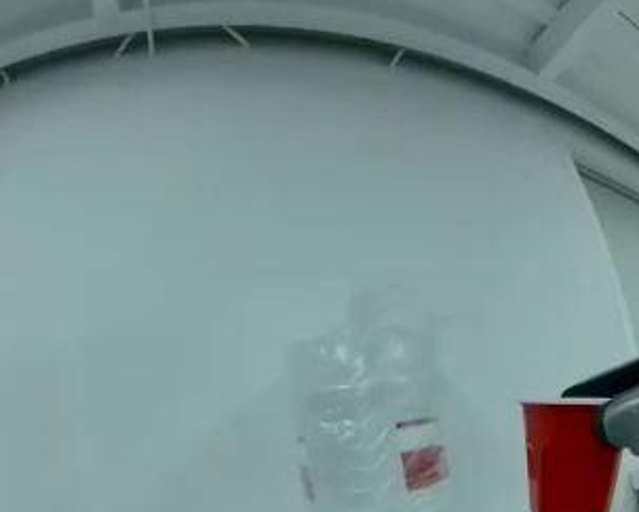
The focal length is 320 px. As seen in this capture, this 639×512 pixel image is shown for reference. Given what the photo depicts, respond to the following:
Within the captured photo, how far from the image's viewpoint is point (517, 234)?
3.660 feet

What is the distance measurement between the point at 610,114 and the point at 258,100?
1.957 metres

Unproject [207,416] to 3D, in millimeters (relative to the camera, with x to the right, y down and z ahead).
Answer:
(-280, 356, 685)

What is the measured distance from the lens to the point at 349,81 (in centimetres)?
139.3

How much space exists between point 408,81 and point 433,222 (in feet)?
2.717

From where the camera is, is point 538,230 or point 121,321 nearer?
point 121,321

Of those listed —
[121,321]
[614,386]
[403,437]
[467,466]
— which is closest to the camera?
[614,386]

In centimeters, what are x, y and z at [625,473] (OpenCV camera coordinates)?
(115.1, 73.2, 64.9)

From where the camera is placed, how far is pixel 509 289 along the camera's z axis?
0.975 m

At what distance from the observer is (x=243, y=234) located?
3.104 feet

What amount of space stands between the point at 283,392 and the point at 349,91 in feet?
3.936

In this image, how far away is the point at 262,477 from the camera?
0.616m

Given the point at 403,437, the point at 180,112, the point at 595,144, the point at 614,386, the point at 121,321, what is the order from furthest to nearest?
the point at 595,144 → the point at 180,112 → the point at 121,321 → the point at 403,437 → the point at 614,386

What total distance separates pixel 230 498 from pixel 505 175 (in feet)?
4.984

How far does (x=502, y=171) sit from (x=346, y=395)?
1280 mm

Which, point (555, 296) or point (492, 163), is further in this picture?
point (492, 163)

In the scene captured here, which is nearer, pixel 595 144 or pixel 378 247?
pixel 378 247

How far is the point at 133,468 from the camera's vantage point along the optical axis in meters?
0.607

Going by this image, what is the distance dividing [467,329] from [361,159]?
68.5cm

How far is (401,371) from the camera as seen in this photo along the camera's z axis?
437 millimetres

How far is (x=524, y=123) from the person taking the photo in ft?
5.100

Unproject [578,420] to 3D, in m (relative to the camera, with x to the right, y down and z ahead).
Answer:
(0.130, 0.074, 0.110)

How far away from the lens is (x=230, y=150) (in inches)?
43.52
